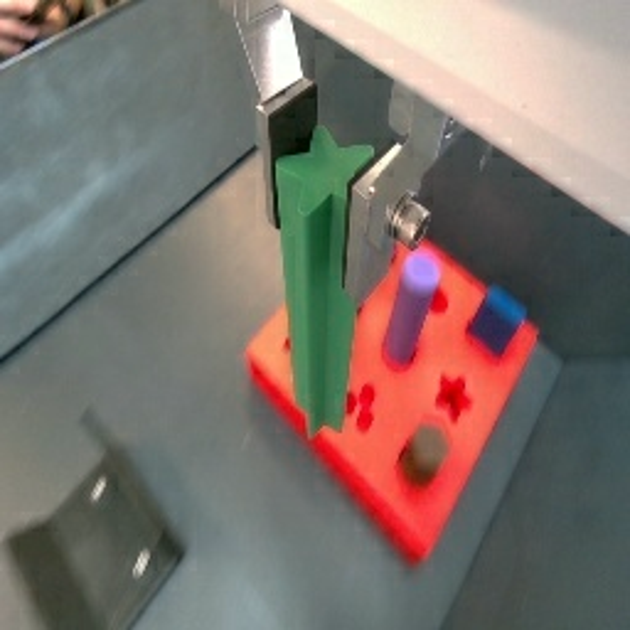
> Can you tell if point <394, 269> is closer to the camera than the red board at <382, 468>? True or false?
false
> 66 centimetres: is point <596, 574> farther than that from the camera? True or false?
false
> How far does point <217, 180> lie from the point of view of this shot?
59.3 centimetres
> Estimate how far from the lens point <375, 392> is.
39.3 centimetres
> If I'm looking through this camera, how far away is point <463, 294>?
44.6 centimetres
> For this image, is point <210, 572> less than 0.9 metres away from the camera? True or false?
true
